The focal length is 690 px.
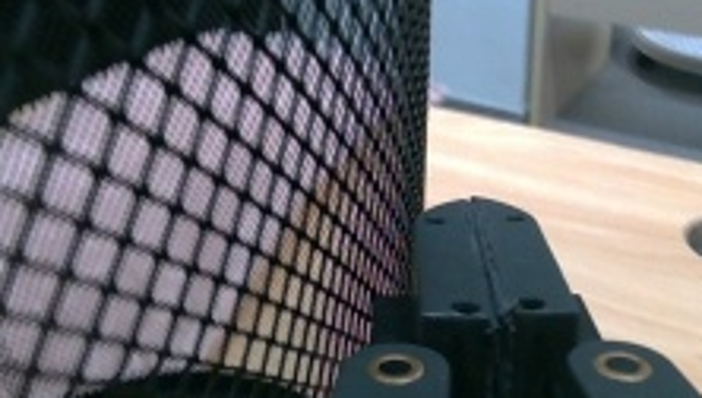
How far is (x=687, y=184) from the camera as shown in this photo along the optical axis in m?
0.434

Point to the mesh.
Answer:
(55, 150)

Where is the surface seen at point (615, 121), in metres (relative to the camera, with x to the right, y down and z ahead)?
(0.686, -0.201, 1.737)

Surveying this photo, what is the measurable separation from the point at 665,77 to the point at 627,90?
0.466ft

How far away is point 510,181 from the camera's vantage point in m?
0.454

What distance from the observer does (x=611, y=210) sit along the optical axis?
16.41 inches

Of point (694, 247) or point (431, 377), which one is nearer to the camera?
point (431, 377)

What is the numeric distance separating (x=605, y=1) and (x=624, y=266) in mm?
1240

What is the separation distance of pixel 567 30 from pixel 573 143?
1.309m

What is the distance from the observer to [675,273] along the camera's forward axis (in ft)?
1.192

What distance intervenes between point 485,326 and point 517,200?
36.6 centimetres

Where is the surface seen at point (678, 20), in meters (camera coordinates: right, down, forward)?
(0.679, -0.371, 1.378)

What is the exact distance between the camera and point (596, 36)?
6.209 feet

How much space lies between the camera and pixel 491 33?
1613 millimetres

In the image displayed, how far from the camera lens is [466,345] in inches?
3.16

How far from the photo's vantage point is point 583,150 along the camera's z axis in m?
0.480
